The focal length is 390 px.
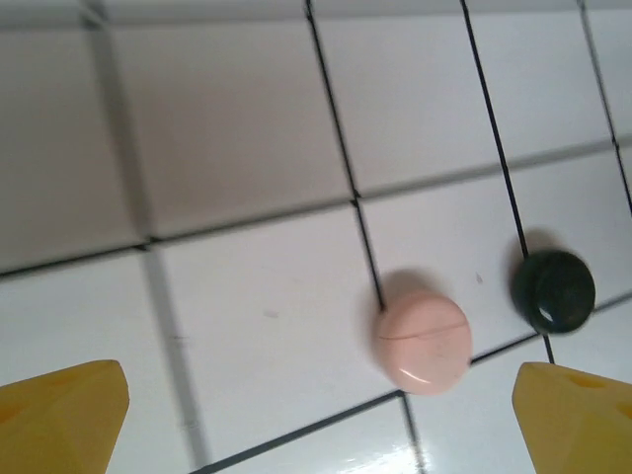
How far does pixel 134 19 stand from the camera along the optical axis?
17.2 centimetres

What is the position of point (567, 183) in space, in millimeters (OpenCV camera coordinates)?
(161, -36, 246)

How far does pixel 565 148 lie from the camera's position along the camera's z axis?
0.247 meters

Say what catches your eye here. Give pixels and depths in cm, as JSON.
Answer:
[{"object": "black case", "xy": [553, 289], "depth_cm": 21.1}, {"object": "pink case", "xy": [423, 342], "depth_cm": 18.2}]

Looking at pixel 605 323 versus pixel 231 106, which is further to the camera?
pixel 605 323

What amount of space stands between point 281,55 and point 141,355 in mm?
153

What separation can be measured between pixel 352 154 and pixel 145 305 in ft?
0.396

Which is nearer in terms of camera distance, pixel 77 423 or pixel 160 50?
pixel 77 423

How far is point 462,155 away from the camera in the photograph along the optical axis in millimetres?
222

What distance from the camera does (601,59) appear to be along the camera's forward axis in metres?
0.265

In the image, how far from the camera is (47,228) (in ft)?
0.510

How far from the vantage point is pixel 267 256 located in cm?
18.2

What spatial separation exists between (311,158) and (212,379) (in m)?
0.112

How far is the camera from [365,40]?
20.8cm

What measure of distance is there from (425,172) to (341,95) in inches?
2.41

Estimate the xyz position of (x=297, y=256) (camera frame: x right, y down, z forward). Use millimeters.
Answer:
(-8, 8, 187)

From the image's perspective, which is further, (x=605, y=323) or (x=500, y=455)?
(x=605, y=323)

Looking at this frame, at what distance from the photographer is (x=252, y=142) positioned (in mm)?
184
